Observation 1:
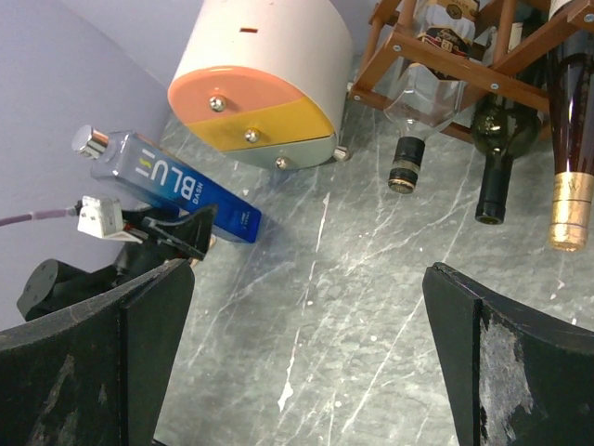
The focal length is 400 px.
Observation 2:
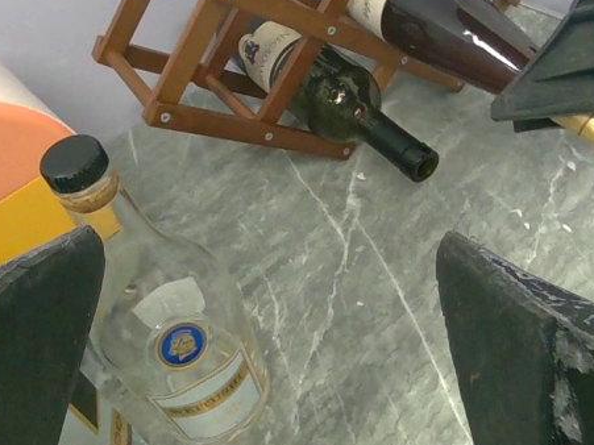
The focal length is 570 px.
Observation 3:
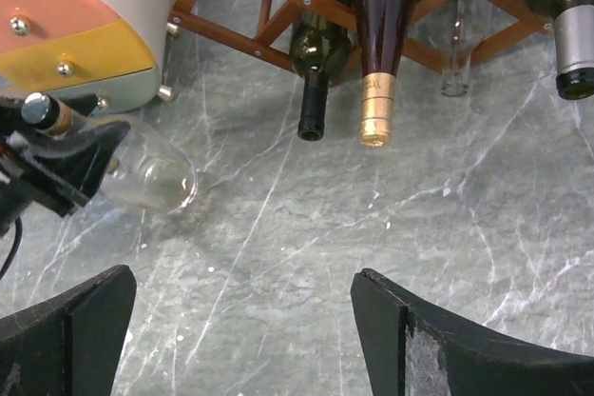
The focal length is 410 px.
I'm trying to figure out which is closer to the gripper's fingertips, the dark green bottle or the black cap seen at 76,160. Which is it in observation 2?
black cap
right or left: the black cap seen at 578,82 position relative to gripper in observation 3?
right
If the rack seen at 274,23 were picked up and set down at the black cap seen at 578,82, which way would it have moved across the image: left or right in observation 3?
right
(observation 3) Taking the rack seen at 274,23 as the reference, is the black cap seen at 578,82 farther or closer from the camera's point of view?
closer
